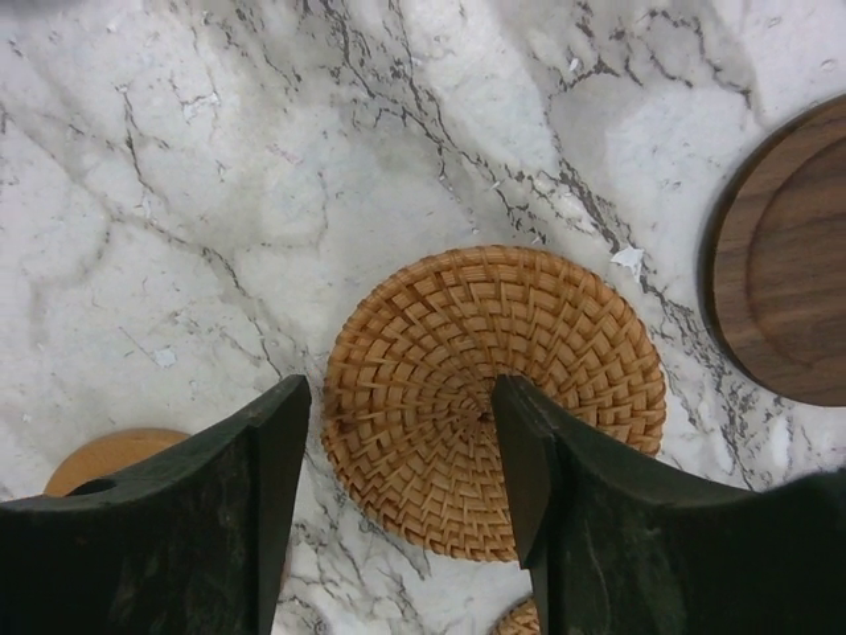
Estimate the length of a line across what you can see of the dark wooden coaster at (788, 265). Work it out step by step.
Real span ~ 7.2 cm
Edge pixels: (771, 138), (771, 390)
Span in pixels = 390 - 138 = 252 px
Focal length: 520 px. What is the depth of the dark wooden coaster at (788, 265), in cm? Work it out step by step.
Depth = focal length * real span / span in pixels = 520 * 7.2 / 252 = 14.9 cm
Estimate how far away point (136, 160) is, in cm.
15.3
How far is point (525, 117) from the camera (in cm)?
14.3
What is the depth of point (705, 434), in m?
0.17
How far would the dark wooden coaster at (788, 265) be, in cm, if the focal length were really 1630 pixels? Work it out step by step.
Depth = focal length * real span / span in pixels = 1630 * 7.2 / 252 = 46.6 cm
